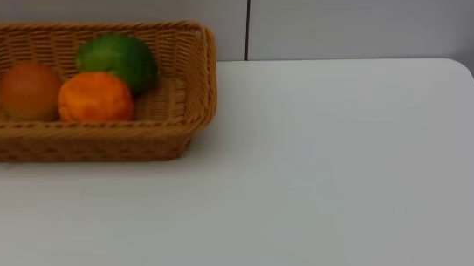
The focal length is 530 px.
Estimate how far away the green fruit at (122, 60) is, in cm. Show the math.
Actual span ≈ 8.8 cm
Endpoints: (84, 44), (157, 75)
Span in the image = √((157 - 84)² + (75 - 44)²) = 79 px
Depth = focal length × actual span / span in the image = 530 × 8.8 / 79 = 59.0 cm
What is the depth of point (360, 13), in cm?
64.7
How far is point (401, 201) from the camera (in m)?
0.53
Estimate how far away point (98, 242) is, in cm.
48.6
